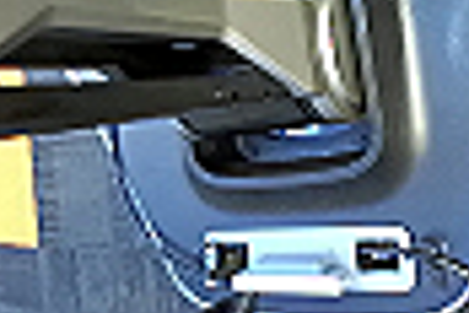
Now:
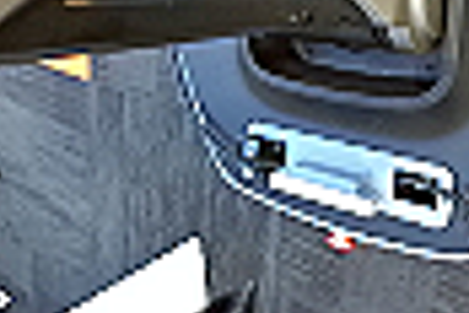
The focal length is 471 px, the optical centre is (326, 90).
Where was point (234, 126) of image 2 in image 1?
[190, 240]
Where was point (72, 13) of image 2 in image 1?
[8, 94]
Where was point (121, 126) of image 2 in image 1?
[77, 292]
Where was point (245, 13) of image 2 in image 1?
[171, 91]
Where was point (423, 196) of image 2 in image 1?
[385, 262]
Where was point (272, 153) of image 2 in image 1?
[233, 258]
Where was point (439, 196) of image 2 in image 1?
[401, 256]
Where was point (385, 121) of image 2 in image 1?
[334, 195]
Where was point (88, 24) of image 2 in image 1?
[24, 104]
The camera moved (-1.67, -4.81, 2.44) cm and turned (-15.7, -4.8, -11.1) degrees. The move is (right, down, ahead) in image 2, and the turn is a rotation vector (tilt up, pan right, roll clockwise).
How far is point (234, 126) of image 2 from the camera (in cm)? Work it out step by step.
Same point in image 1: (190, 240)
Lens distortion: small
Without the rotation = (190, 240) rotated by (15.7, 4.8, 11.1) degrees = (224, 82)
Shift in y = 82 − 126 = -44 px
Pixels from centre = 82 − 90 = -8 px
Depth = (focal length × move down − pixels from centre × move ahead) / shift = (471 × (-4.81) − (-8) × 2.44) / (-44) = (-2265.51 − (-19.52)) / (-44) = -2245.99 / (-44) = 51.0 cm
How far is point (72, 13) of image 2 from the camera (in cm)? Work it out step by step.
Same point in image 1: (8, 94)
Lens distortion: small
Without the rotation = (8, 94) rotated by (15.7, 4.8, 11.1) degrees = (65, -93)
Shift in y = -93 − 13 = -106 px
Pixels from centre = -93 − 90 = -183 px
Depth = (focal length × move down − pixels from centre × move ahead) / shift = (471 × (-4.81) − (-183) × 2.44) / (-106) = (-2265.51 − (-446.52)) / (-106) = -1818.99 / (-106) = 17.2 cm
